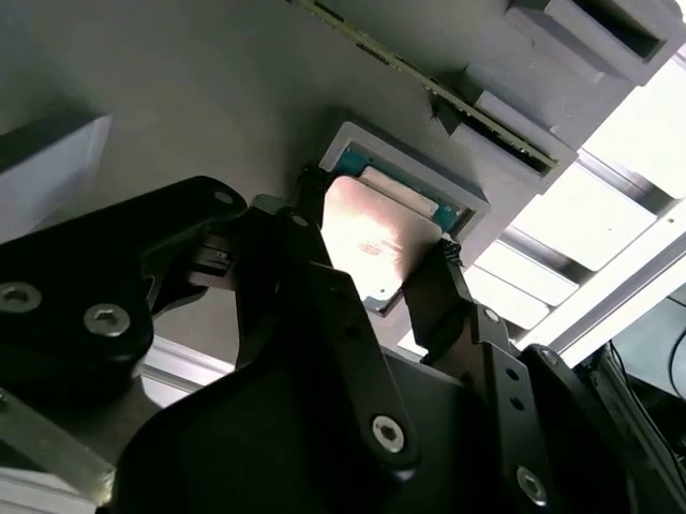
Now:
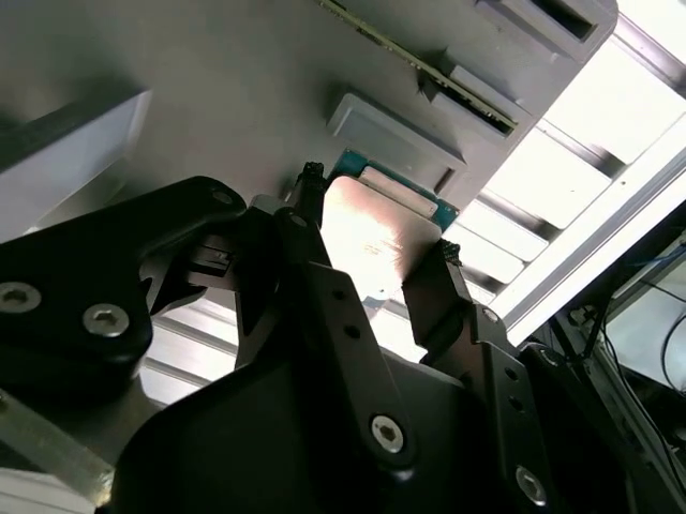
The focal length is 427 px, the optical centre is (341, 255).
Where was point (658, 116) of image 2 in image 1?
out of view
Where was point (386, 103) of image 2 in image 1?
[393, 131]
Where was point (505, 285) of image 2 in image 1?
[527, 331]
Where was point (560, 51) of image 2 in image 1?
[611, 71]
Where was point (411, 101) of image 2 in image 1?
[422, 128]
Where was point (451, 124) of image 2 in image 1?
[472, 158]
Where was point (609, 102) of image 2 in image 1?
[660, 128]
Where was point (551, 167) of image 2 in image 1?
[586, 203]
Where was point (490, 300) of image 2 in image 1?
hidden
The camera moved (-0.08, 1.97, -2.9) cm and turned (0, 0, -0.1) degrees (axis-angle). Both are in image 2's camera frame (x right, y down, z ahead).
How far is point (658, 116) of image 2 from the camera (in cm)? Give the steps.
In image 1: out of view, so can't triangulate
Depth ≈ 17.6 cm
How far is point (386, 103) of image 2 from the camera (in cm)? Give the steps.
In image 1: (393, 131)
Lens distortion: small
Without the rotation = (393, 131) rotated by (0, 0, 0.1) degrees = (393, 131)
Parallax in y = 131 − 103 = 28 px
Pixels from centre = 131 − 255 = -124 px
Depth = (focal length × move down − pixels from centre × move ahead) ÷ parallax = (427 × 1.97 − (-124) × (-2.9)) ÷ 28 = (841.19 − 359.6) ÷ 28 = 481.59 ÷ 28 = 17.2 cm
